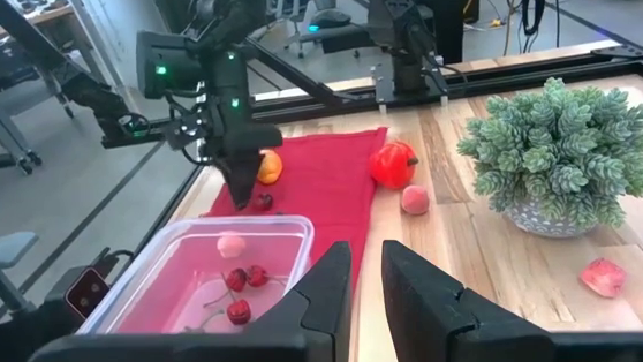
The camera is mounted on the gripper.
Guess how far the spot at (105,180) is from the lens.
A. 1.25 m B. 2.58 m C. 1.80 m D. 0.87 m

B

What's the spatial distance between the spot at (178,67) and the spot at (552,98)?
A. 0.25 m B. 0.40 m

B

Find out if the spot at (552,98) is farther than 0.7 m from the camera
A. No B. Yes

A

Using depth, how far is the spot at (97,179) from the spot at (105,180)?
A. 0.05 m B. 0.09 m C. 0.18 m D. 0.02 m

B

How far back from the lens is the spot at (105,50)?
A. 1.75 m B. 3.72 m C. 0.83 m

B

